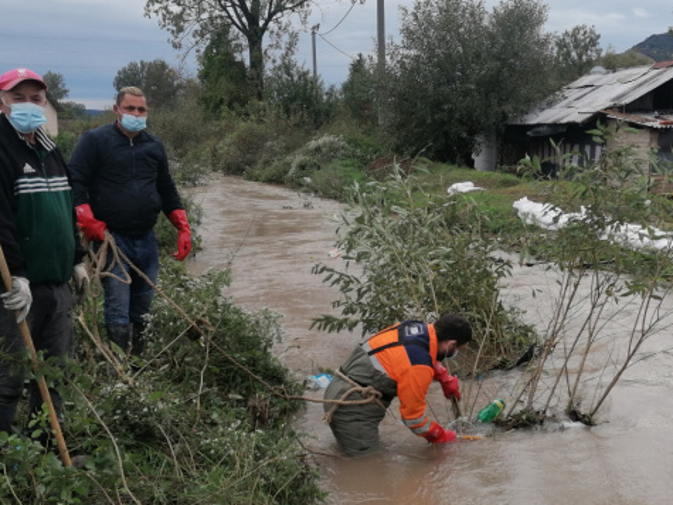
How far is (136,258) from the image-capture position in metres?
4.71

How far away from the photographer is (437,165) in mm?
19598

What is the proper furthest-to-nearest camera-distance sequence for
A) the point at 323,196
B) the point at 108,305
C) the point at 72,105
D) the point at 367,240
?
the point at 72,105 → the point at 323,196 → the point at 367,240 → the point at 108,305

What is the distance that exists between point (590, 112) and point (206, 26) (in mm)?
20415

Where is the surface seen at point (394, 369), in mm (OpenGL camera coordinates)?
(327, -658, -4310)

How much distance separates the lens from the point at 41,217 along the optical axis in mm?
3083

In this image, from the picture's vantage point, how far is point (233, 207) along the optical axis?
54.1ft

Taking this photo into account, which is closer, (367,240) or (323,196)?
(367,240)

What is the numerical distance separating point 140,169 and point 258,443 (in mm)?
1987

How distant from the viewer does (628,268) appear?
4792mm

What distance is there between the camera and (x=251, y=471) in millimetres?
3269

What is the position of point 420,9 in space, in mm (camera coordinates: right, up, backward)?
(2202, 6408, -19986)

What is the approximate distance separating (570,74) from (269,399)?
82.9 feet

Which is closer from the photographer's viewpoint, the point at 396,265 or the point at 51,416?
the point at 51,416

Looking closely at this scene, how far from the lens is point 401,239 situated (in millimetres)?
5565

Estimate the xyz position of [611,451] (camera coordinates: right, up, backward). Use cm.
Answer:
(166, -120, -467)

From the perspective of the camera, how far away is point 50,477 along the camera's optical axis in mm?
2623

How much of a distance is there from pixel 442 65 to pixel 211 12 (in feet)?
53.1

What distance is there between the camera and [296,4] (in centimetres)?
3312

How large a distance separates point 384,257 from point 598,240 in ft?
4.83

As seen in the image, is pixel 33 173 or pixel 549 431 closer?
pixel 33 173

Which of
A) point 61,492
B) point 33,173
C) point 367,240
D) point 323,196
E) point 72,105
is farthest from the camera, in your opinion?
point 72,105

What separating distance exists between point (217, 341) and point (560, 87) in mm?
17930
